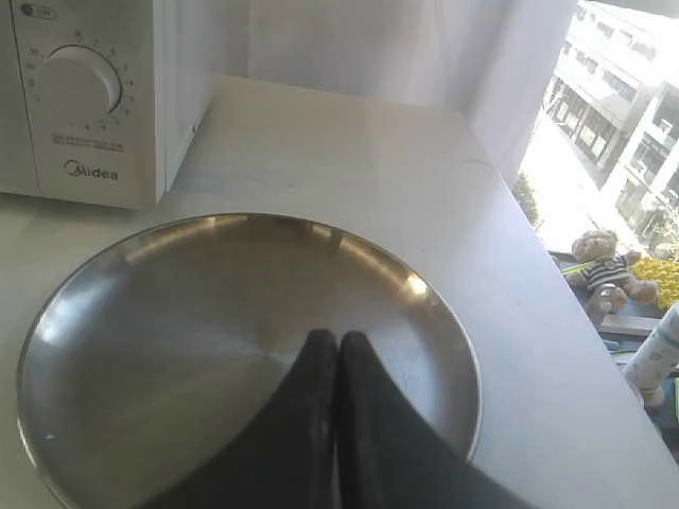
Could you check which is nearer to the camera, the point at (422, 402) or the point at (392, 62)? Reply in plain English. The point at (422, 402), I think.
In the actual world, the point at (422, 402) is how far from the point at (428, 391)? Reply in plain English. Estimated: 9 mm.
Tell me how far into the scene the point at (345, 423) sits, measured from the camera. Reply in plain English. About 93 mm.
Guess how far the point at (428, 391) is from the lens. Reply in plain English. Depth: 316 mm.
